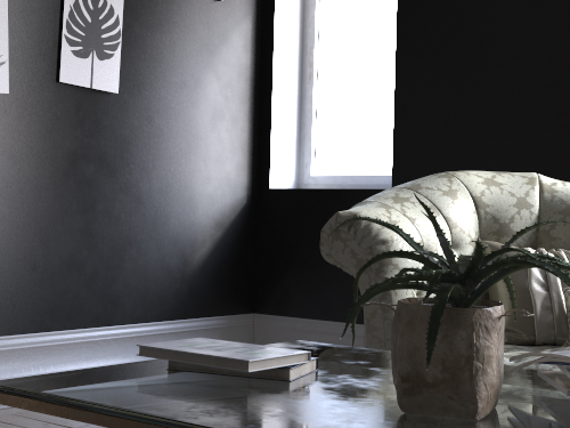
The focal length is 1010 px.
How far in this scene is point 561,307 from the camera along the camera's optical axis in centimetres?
389

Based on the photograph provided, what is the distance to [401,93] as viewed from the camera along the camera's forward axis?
5574mm

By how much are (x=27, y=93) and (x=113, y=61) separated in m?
0.58

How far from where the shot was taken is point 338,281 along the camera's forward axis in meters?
5.78

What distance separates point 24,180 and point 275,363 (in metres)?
2.87

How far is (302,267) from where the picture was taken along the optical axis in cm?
592

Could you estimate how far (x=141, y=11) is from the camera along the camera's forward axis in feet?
17.3

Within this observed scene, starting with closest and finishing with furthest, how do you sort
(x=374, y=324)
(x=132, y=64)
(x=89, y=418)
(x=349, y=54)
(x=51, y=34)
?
1. (x=89, y=418)
2. (x=374, y=324)
3. (x=51, y=34)
4. (x=132, y=64)
5. (x=349, y=54)

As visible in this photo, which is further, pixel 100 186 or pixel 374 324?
pixel 100 186

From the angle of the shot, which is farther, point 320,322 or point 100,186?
point 320,322

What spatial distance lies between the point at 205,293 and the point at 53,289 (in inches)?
45.6

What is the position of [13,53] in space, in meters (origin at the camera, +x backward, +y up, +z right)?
(-4.57, 0.74, -1.25)

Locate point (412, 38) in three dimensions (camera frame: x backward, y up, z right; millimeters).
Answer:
(-5545, 951, 685)

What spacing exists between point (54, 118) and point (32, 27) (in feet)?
1.43

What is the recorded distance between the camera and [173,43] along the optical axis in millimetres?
5479

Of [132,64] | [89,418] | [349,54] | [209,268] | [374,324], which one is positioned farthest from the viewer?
[349,54]

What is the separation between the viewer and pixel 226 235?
589 centimetres

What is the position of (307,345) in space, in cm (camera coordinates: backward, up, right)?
(-271, -35, 6)

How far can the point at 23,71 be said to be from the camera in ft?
15.2

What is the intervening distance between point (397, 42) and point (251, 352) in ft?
12.3

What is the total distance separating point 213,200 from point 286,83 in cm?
92

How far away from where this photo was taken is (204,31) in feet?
18.7
